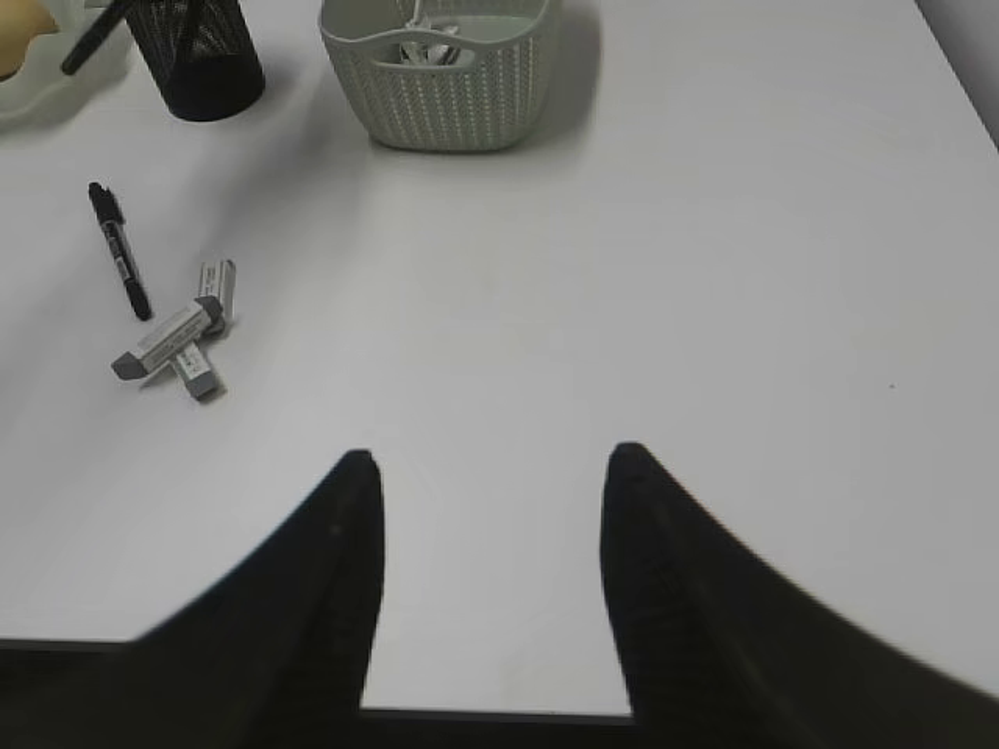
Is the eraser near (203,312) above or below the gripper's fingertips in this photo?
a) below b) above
b
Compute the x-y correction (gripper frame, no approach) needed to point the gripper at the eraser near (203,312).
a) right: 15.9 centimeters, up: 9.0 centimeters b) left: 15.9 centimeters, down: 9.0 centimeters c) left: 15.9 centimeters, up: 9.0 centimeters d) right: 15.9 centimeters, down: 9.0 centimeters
b
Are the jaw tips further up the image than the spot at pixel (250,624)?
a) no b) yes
b
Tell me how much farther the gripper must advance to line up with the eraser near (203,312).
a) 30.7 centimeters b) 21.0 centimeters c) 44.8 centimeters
a
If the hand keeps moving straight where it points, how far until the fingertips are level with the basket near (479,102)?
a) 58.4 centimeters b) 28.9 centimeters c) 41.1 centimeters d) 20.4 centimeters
c
